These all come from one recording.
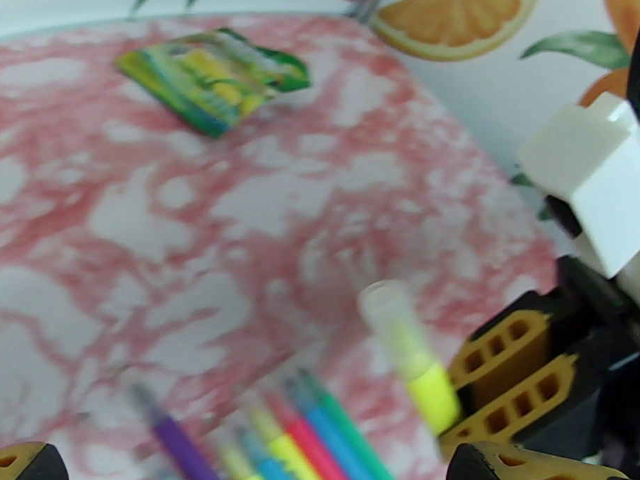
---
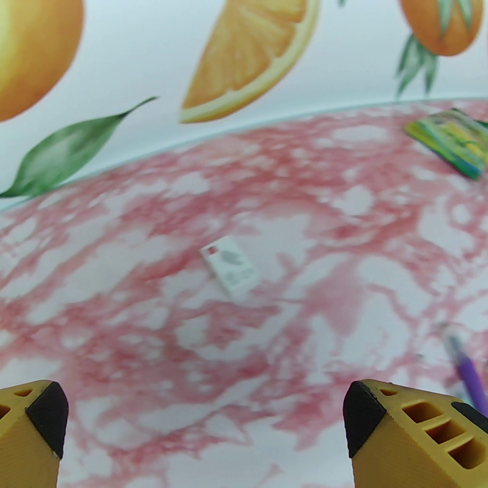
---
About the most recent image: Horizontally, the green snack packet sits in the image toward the right.
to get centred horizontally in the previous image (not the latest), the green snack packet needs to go right.
